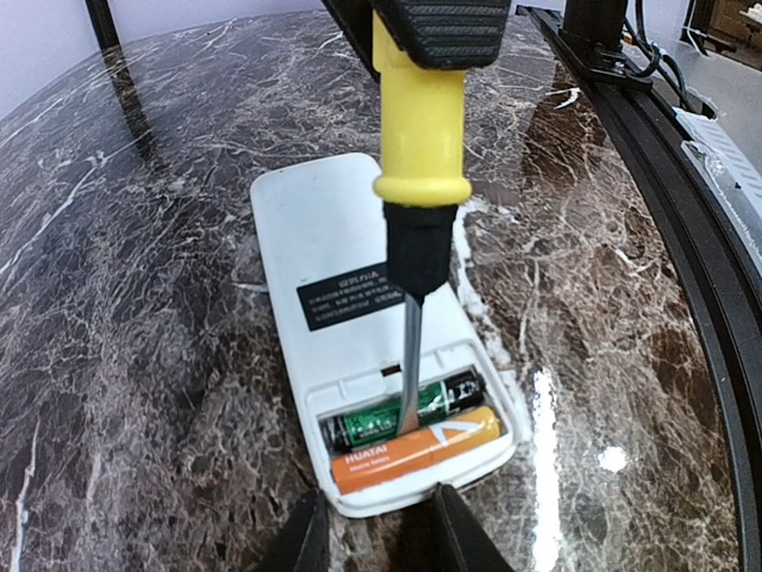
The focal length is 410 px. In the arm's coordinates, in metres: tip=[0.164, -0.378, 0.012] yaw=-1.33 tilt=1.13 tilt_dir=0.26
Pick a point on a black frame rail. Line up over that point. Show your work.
Black frame rail: at (667, 238)
Spot straight below the gripper: (380, 504)
Gap right in the image: about 0.136 m
Gap up in the image: about 0.098 m
Image right, in the arm's axes = (cos(yaw), sin(yaw)) = (cos(-1.33), sin(-1.33)) = (0.238, -0.971)
Image up, in the arm's axes = (-sin(yaw), cos(yaw)) = (0.971, 0.238)
Move = gap right * image right + gap up * image up = 0.136 * (0.238, -0.971) + 0.098 * (0.971, 0.238) = (0.128, -0.109) m
New position = tip + move = (0.164, -0.378) + (0.128, -0.109) = (0.292, -0.487) m
Length of the move = sqrt(0.128^2 + (-0.109)^2) = 0.168 m
Already lined up (within 0.02 m)? 0.168 >= 0.02, so no
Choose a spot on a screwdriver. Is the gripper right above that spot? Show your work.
Screwdriver: at (419, 119)
Spot straight below the gripper: (380, 504)
Gap right in the image: about 0.011 m
Gap up in the image: about 0.046 m
Image right, in the arm's axes = (cos(yaw), sin(yaw)) = (cos(-1.33), sin(-1.33)) = (0.238, -0.971)
Image up, in the arm's axes = (-sin(yaw), cos(yaw)) = (0.971, 0.238)
Move = gap right * image right + gap up * image up = 0.011 * (0.238, -0.971) + 0.046 * (0.971, 0.238) = (0.047, 0.000) m
New position = tip + move = (0.164, -0.378) + (0.047, 0.000) = (0.211, -0.378) m
Length of the move = sqrt(0.047^2 + 0.000^2) = 0.047 m
Lined up (within 0.02 m)? 0.047 >= 0.02, so no
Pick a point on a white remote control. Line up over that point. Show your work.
White remote control: at (347, 238)
Spot straight below the gripper: (380, 504)
Gap right in the image: about -0.008 m
Gap up in the image: about 0.080 m
Image right, in the arm's axes = (cos(yaw), sin(yaw)) = (cos(-1.33), sin(-1.33)) = (0.238, -0.971)
Image up, in the arm's axes = (-sin(yaw), cos(yaw)) = (0.971, 0.238)
Move = gap right * image right + gap up * image up = -0.008 * (0.238, -0.971) + 0.080 * (0.971, 0.238) = (0.076, 0.027) m
New position = tip + move = (0.164, -0.378) + (0.076, 0.027) = (0.240, -0.351) m
Length of the move = sqrt(0.076^2 + 0.027^2) = 0.081 m
Already lined up (within 0.02 m)? 0.081 >= 0.02, so no
